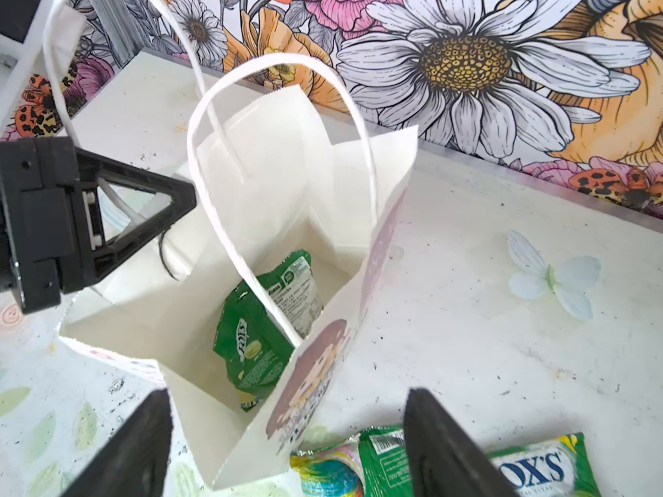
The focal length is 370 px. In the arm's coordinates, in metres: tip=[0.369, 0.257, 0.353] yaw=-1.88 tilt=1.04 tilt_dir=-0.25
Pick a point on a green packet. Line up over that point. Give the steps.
Green packet: pixel (351, 474)
Where the gripper would land: (323, 441)
Offset right in the image ≈ 0.025 m
Offset up in the image ≈ -0.023 m
Image right, in the arm's axes = (cos(yaw), sin(yaw)) = (cos(-1.88), sin(-1.88)) = (-0.304, -0.953)
Image up, in the arm's axes = (-sin(yaw), cos(yaw)) = (0.953, -0.304)
Move = offset right × image right + offset up × image up = 0.025 × (-0.304, -0.953) + (-0.023) × (0.953, -0.304) = (-0.030, -0.017) m
New position = tip + move = (0.369, 0.257) + (-0.030, -0.017) = (0.339, 0.240) m
Length of the move = √((-0.030)² + (-0.017)²) = 0.034 m
Already lined up (within 0.02 m)? 0.034 ≥ 0.02, so no
